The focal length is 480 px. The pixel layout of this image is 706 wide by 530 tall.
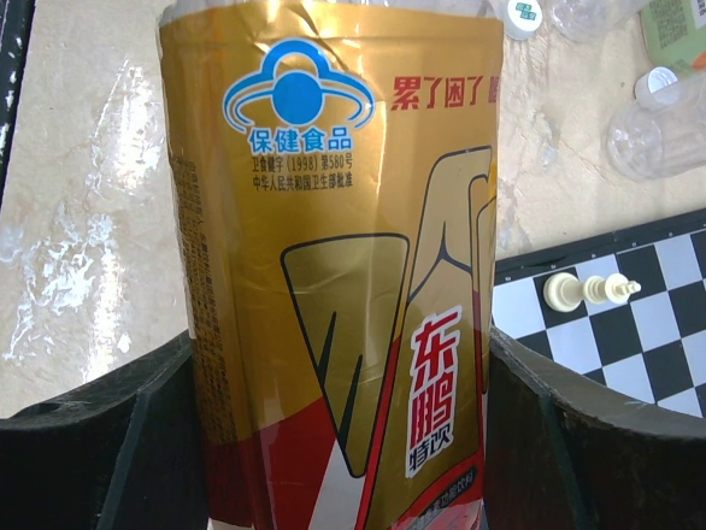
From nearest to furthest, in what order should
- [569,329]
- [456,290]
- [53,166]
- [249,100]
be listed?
[249,100] < [456,290] < [53,166] < [569,329]

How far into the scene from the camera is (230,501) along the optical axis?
3.85 inches

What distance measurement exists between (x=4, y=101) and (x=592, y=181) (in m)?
0.39

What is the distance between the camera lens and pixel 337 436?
0.08 meters

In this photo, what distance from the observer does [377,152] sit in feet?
0.23

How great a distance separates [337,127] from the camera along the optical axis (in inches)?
2.57

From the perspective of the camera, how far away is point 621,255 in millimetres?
332

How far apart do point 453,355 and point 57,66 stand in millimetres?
291

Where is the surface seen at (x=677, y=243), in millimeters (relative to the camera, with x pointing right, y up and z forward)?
(239, 16, 346)

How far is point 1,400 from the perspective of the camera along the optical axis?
245mm

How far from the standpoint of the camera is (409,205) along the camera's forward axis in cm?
7.4

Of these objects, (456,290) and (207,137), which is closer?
(207,137)

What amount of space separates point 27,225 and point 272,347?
0.25 metres

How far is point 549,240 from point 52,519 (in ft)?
1.11

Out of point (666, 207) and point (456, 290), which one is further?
point (666, 207)

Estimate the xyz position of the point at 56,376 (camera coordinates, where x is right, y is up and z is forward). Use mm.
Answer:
(-161, -60, 253)

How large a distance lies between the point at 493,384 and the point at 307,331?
0.181 ft

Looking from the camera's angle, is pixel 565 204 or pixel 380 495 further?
pixel 565 204

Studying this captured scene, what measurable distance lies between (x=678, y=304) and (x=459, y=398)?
0.32 metres

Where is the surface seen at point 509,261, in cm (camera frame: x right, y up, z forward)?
(10.2, 0.2, 31.0)

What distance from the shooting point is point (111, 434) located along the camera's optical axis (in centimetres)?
7.0

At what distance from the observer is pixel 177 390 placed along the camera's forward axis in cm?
9.6

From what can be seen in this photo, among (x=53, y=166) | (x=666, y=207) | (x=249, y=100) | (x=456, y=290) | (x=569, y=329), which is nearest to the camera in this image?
(x=249, y=100)
